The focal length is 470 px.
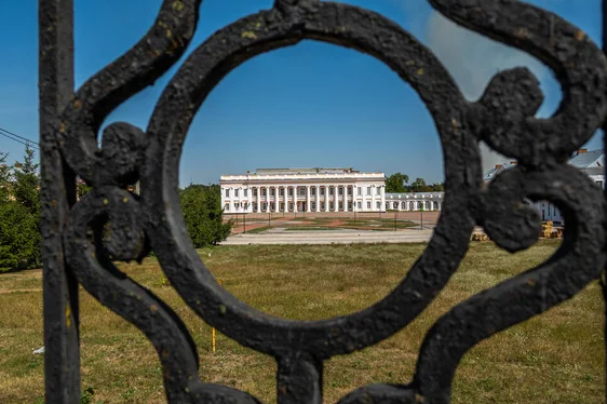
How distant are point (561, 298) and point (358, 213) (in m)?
67.8

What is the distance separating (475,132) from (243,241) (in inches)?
990

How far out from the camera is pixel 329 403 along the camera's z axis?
4.98 metres

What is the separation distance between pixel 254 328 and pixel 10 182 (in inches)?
758

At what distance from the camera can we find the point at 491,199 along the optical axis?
102 centimetres

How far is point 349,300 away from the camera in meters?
9.60

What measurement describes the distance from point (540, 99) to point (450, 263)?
0.40 m

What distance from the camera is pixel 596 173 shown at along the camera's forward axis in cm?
2594

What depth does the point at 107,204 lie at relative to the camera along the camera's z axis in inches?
48.6

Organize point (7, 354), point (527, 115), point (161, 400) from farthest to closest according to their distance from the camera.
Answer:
1. point (7, 354)
2. point (161, 400)
3. point (527, 115)

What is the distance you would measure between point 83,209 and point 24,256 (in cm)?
1650

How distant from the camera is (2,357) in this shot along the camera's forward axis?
21.2 ft

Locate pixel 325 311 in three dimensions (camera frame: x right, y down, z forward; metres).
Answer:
(0.41, 2.05, 8.68)

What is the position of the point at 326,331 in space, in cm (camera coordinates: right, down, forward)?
(6, 31, 112)

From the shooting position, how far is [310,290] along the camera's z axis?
10929mm

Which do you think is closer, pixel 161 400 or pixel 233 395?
pixel 233 395

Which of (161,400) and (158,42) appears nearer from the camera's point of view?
(158,42)

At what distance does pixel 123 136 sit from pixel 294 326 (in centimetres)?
66

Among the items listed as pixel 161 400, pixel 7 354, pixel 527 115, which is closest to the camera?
pixel 527 115

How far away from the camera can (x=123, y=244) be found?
121 centimetres

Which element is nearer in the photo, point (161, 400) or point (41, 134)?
point (41, 134)

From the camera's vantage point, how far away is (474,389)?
5.21 m

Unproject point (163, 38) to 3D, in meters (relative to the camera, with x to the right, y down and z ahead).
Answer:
(-0.36, -0.42, 1.20)
